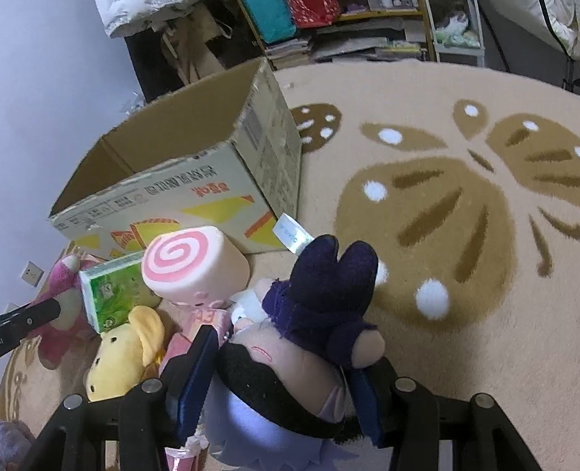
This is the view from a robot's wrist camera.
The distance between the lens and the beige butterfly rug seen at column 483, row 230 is 17.9 cm.
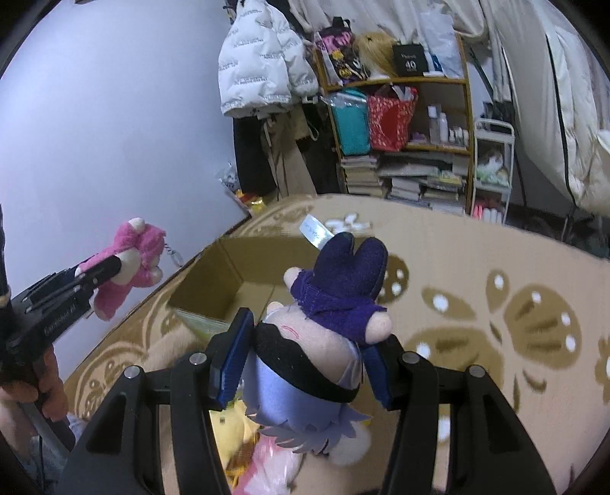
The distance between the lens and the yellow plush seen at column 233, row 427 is 19.8 cm.
